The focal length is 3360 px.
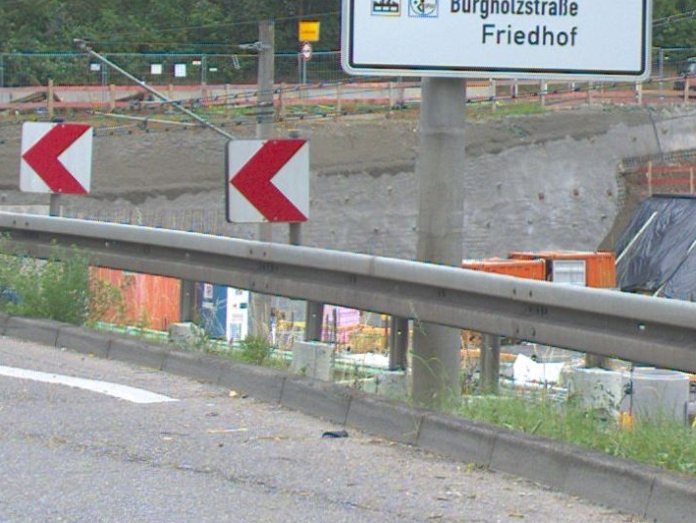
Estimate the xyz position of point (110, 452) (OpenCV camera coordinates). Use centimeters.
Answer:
(-110, 88, 1572)

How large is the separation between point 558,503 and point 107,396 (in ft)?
16.6

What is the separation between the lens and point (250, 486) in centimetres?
1424

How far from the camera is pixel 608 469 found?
13598 millimetres

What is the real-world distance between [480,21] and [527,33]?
0.27 meters

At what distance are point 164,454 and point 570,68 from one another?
412 cm

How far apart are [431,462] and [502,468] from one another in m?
0.46

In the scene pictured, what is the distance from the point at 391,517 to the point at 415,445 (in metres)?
2.88

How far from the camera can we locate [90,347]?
69.6 feet

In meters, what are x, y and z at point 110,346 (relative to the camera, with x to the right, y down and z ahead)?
(-1.46, 0.52, 20.74)

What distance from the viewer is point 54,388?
1865cm

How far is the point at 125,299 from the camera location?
73.1 ft

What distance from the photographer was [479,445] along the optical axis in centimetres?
1524

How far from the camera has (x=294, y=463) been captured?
15.2 meters

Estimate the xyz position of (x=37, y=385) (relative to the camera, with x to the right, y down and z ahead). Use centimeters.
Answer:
(-172, 68, 1870)

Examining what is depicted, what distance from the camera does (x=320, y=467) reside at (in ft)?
49.3

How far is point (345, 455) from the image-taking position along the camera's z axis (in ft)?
50.7
